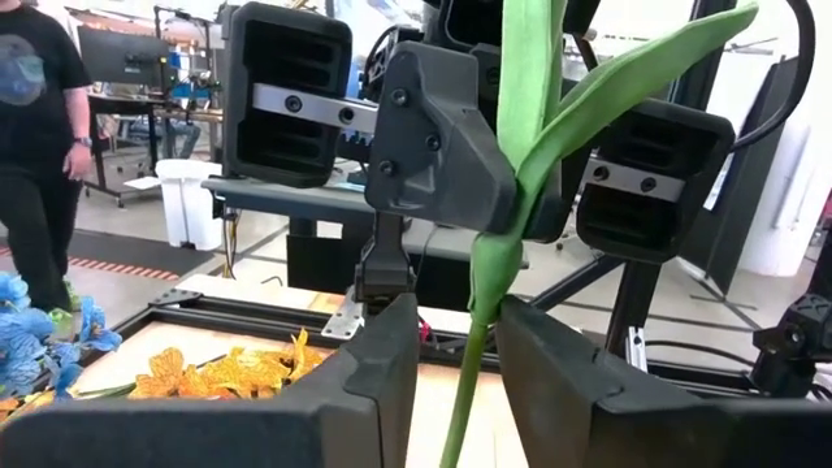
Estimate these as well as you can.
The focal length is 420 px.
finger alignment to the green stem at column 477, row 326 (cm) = right: 0.5; down: 0.3
